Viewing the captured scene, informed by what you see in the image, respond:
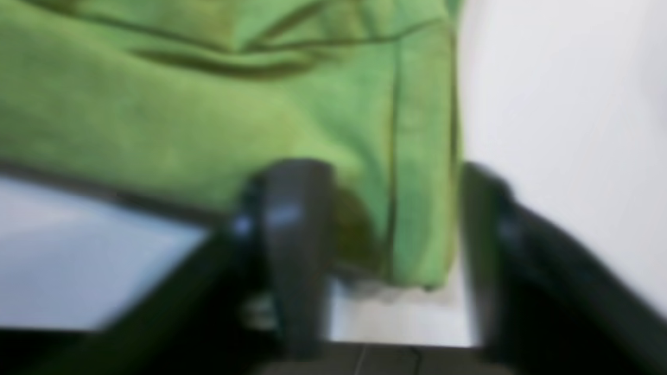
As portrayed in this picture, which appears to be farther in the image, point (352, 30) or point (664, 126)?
point (664, 126)

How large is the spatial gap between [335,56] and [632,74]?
112 mm

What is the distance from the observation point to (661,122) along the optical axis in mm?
165

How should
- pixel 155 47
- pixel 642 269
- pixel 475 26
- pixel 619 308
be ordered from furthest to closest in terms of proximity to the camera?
pixel 642 269
pixel 475 26
pixel 155 47
pixel 619 308

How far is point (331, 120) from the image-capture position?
0.121m

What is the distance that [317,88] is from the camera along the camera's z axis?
0.394ft

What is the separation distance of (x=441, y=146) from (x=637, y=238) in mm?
110

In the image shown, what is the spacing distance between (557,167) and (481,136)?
3.3 centimetres

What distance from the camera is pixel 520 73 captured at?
0.491ft

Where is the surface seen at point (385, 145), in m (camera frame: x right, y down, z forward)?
(0.014, -0.010, 0.121)

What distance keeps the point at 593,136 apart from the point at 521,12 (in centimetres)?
5.1

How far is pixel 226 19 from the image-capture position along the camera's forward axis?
0.114m

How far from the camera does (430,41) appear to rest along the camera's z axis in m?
0.119

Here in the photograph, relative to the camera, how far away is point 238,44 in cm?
11.5

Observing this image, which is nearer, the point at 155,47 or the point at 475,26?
the point at 155,47

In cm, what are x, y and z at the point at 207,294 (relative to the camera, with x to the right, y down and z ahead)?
(-2.0, 1.7, 7.8)

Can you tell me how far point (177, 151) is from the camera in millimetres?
115

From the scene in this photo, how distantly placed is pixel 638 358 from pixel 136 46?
0.366ft

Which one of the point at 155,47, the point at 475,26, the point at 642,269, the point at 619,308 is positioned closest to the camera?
the point at 619,308

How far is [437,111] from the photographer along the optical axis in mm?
121

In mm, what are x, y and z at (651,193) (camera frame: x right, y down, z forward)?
(124, 2, 170)
